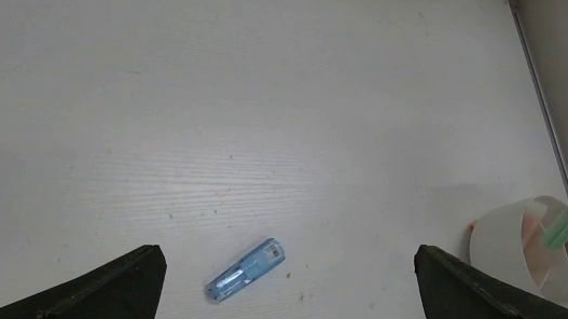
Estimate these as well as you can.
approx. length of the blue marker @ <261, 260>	8.5 centimetres
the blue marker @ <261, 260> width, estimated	2.5 centimetres
